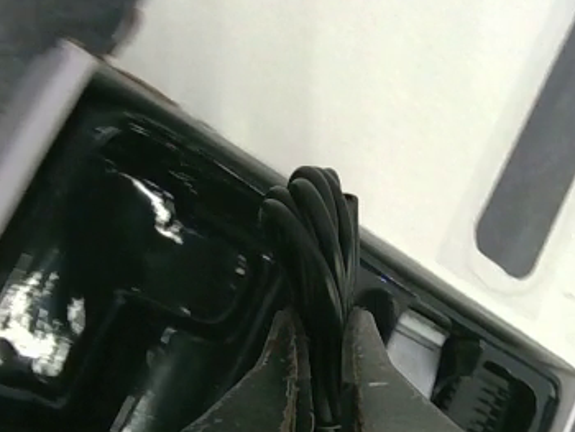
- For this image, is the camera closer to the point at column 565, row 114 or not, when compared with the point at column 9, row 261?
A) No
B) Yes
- A
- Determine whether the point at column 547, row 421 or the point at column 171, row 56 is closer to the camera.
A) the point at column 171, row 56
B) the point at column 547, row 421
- A
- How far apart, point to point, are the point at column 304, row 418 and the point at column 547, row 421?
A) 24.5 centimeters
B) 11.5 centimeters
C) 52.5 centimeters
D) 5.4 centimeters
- A
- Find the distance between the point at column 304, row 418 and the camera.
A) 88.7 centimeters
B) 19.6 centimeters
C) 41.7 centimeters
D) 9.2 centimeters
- D
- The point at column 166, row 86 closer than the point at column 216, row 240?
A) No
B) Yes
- B
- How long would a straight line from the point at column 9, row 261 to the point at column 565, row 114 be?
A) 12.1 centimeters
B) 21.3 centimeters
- B
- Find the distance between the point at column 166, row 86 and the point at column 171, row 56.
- 0.8 centimeters
